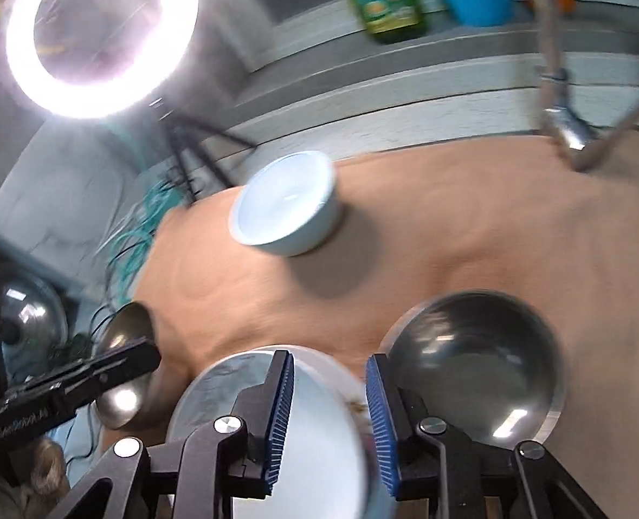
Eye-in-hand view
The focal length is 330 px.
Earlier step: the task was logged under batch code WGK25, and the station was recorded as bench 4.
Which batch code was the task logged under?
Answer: Batch code WGK25
Work out how far the metal bowl at column 482, row 362 is from the camera's viewpoint. Use centimeters. Round it. Format: JSON
Answer: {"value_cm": 20}
From where the camera sits, does pixel column 121, row 285 lie nearer than the tilted white bowl at column 292, row 471? Format: JSON
Answer: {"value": false}
How much is the distance from the metal bowl at column 482, row 362 to pixel column 121, row 285? Use centimeters. Round it. Format: JSON
Answer: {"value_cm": 63}
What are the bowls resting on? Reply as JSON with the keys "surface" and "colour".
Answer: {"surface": "a sheet of paper-like or cloth-like covering", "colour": "light brown"}
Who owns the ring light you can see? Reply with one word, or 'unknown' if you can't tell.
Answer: Unknown
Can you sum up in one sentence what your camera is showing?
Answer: My black gripper's two jaws are open above a surface covered in brown material, with several metal and pale bowls or dishes around it and a bright ring light at the upper left.
How far into the scene is pixel column 475, row 250, counting from the camera? Use centimeters. Round it. Format: JSON
Answer: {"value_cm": 25}
